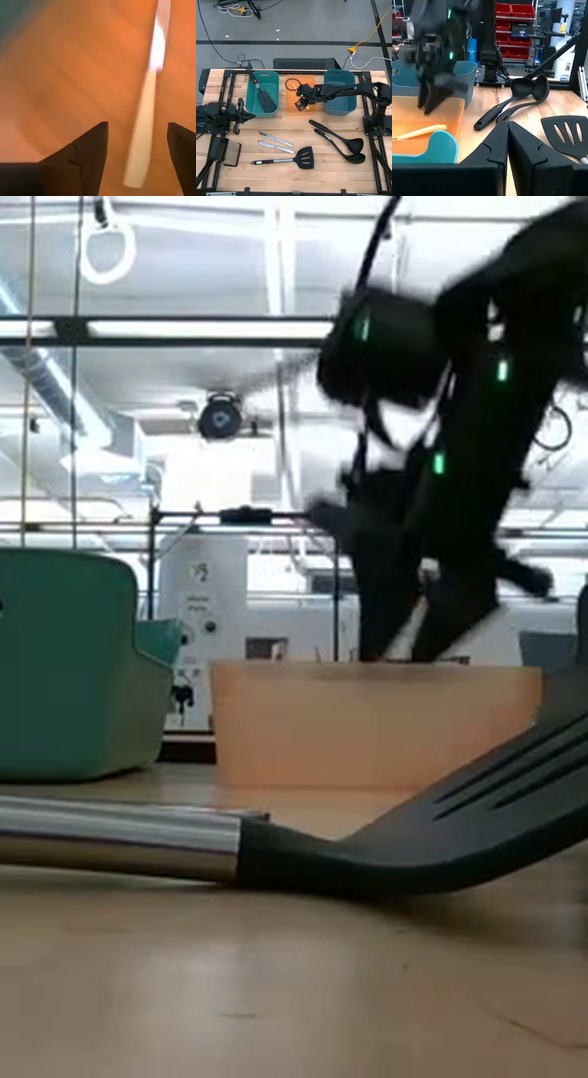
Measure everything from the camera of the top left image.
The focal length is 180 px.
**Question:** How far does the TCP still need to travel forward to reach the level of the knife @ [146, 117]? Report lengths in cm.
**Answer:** approximately 6.1 centimetres

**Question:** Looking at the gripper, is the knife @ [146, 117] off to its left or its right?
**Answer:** right

